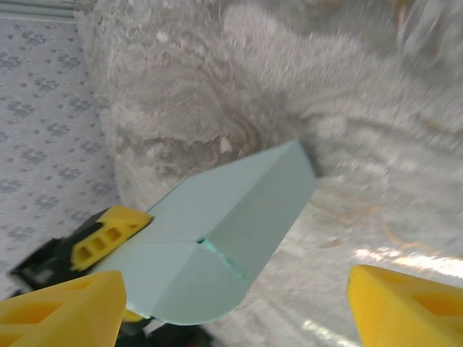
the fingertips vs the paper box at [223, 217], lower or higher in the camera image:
lower
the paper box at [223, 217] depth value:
0.150 m
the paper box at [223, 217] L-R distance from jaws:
0.005 m to the left
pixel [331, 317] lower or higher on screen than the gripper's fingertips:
lower
